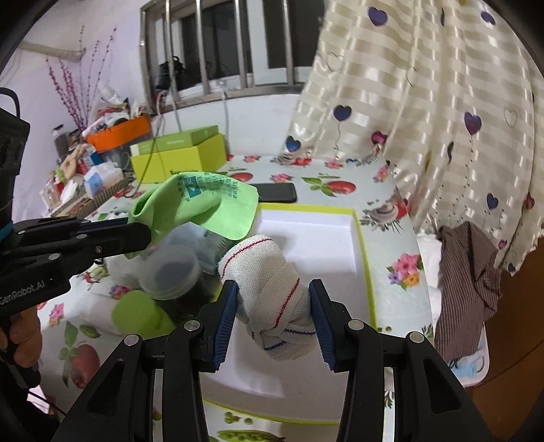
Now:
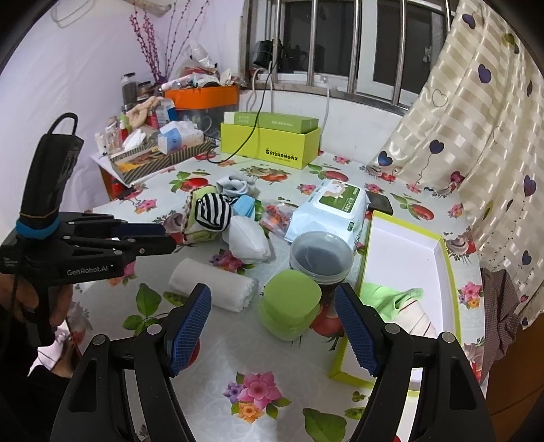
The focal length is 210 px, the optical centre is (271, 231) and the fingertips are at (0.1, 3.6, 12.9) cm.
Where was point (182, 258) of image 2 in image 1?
[92, 294]
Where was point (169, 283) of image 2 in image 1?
[81, 317]
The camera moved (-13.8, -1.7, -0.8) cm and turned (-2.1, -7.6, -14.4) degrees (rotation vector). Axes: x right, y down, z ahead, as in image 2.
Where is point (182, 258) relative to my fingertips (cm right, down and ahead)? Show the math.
Same point in image 1: (92, 294)
Lens distortion: too large to triangulate
Depth ≈ 27.0 cm
Right of the camera ≈ -12.4 cm
Down from the camera ≈ 3.8 cm
From the fingertips = (right, down, depth) − fingertips = (-12.4, 3.8, 27.0) − (0.1, 3.6, 12.9) = (-12.5, 0.2, 14.1) cm
If I closed now, would that point be between the fingertips? no
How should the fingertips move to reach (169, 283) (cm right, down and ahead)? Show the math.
Same point in image 1: (81, 317)
Lens distortion: too large to triangulate
Depth ≈ 22.8 cm
Right of the camera ≈ -12.4 cm
Down from the camera ≈ 6.4 cm
From the fingertips = (right, down, depth) − fingertips = (-12.4, 6.4, 22.8) − (0.1, 3.6, 12.9) = (-12.5, 2.8, 9.9) cm
If I closed now, would that point be between the fingertips? no
